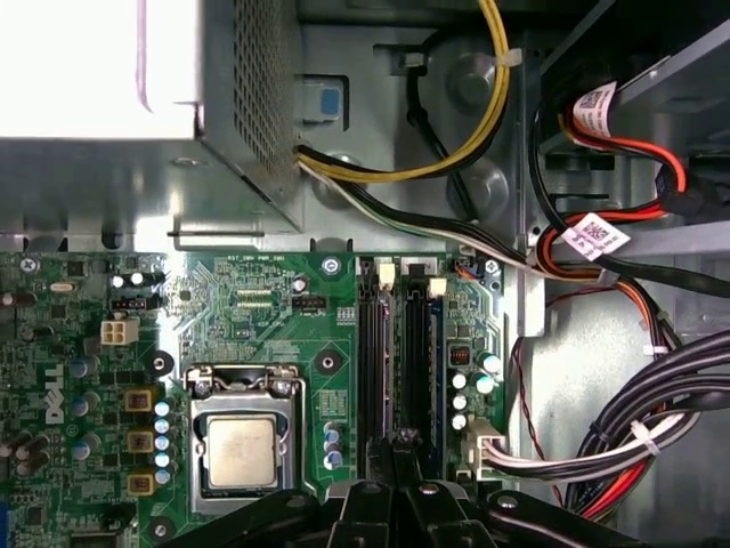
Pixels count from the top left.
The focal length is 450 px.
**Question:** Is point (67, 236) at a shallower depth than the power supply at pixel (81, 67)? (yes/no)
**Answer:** No.

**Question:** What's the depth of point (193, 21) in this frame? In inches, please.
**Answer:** 2.4

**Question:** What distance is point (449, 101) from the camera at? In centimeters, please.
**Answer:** 21.6

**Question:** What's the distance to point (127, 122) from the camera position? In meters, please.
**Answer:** 0.060

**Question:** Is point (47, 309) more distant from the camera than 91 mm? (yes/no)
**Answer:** Yes.

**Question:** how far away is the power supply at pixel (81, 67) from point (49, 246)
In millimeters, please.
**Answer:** 178

